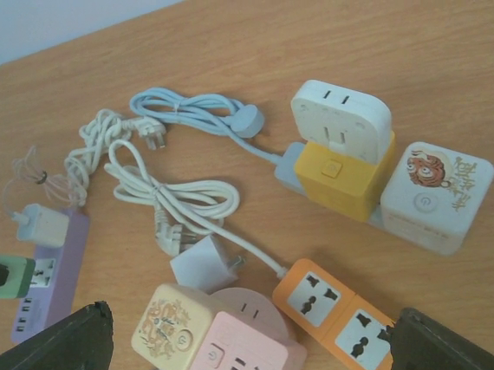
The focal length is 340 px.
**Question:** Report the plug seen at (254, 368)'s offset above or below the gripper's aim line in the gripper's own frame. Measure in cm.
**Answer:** Down by 12.1 cm

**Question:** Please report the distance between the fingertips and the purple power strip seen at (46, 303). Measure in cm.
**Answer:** 37.3 cm

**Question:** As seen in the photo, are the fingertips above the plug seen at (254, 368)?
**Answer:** Yes

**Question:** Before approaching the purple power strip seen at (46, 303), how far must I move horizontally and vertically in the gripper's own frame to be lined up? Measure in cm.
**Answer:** Left by 23.0 cm / down by 19.3 cm

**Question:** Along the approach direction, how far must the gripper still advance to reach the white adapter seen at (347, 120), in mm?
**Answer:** 143 mm

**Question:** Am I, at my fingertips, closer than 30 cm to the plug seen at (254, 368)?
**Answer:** Yes

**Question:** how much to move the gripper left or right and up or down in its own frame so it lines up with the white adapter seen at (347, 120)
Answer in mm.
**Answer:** Right by 59 mm / up by 27 mm

